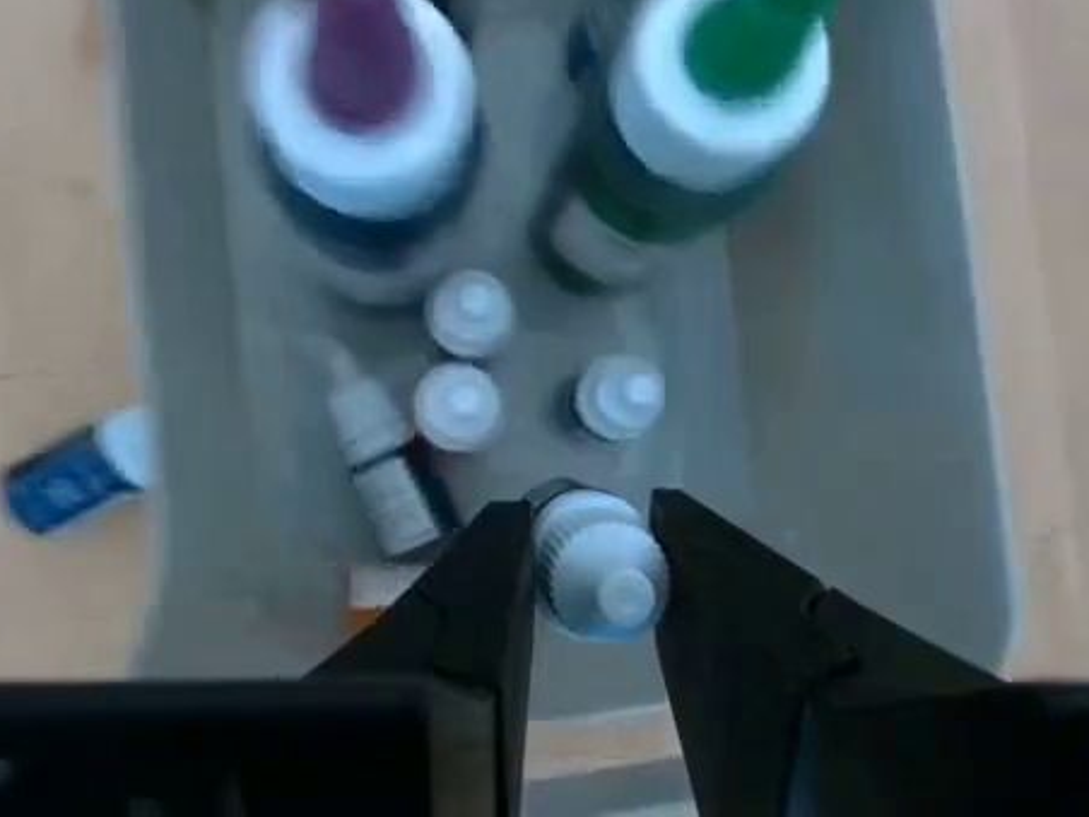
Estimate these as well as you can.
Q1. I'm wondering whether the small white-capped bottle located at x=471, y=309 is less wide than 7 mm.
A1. no

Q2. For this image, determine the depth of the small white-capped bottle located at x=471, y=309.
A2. roughly 15.3 cm

